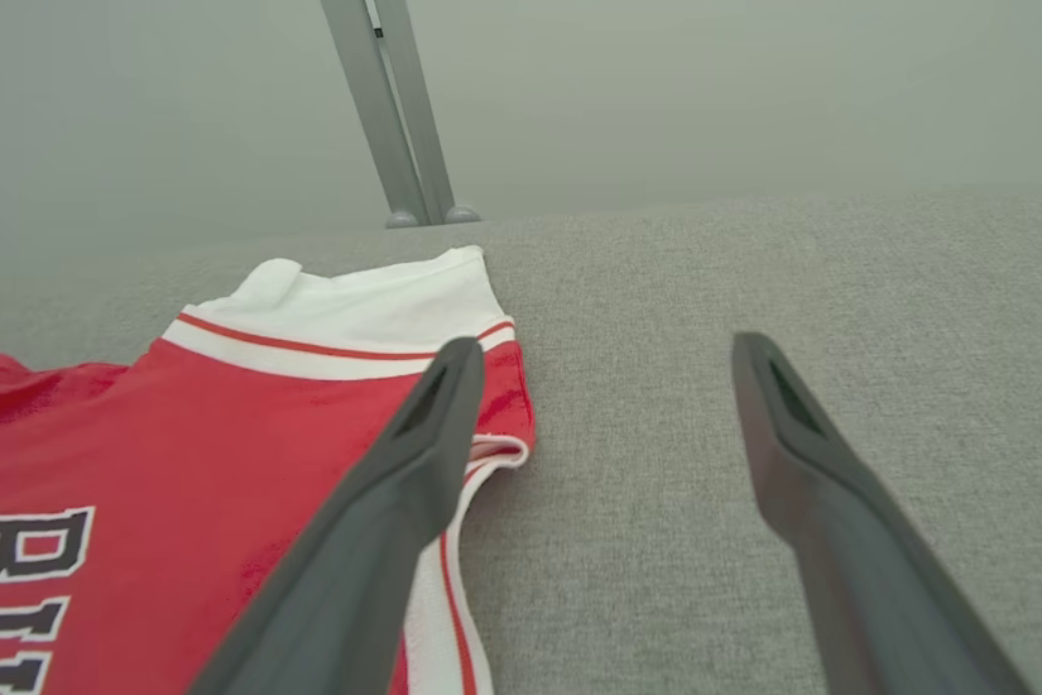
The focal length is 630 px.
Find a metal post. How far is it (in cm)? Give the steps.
Position in the image: (370, 41)
Edges: (336, 47), (410, 25)
Apparent span = √((410 - 336)² + (47 - 25)²) = 77 px
Actual span ≈ 7.7 cm
Distance from the camera = focal length · actual span / apparent span = 630 · 7.7 / 77 = 63.0 cm
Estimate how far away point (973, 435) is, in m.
0.213
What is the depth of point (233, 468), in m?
0.213
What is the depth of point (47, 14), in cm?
59.5
